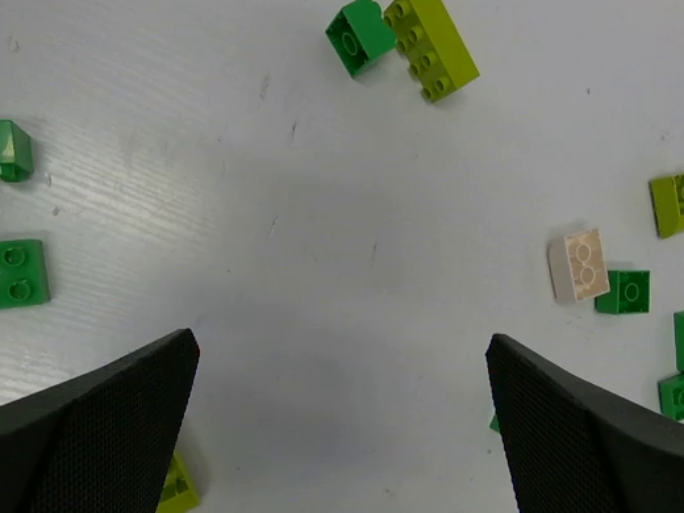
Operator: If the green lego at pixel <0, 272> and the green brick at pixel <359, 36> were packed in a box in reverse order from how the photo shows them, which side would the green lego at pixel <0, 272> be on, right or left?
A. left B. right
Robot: B. right
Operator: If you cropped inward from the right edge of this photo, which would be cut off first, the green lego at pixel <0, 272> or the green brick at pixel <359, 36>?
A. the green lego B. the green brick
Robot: B. the green brick
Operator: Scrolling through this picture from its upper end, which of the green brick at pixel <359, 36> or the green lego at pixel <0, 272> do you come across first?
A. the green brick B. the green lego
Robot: A. the green brick
